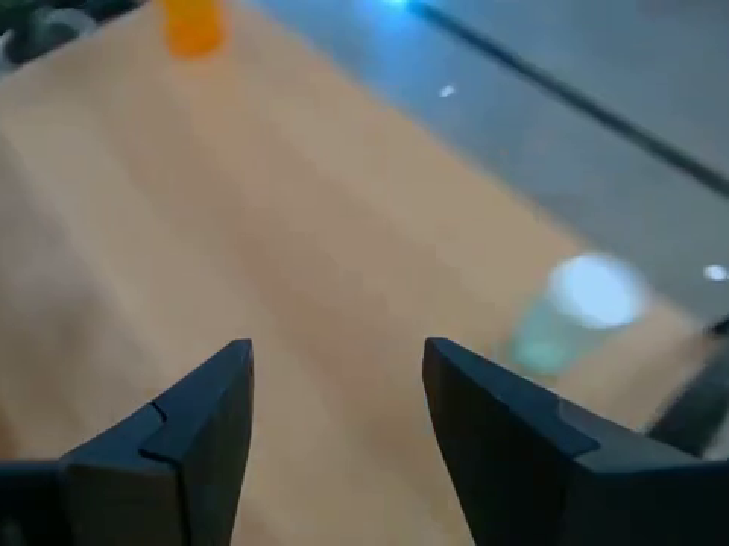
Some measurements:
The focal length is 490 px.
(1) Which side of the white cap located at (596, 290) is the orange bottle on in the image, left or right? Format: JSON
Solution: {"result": "left"}
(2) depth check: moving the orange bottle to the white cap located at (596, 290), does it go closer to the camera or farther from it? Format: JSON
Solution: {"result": "closer"}
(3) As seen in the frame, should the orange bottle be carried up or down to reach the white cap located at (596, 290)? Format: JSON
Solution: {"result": "down"}
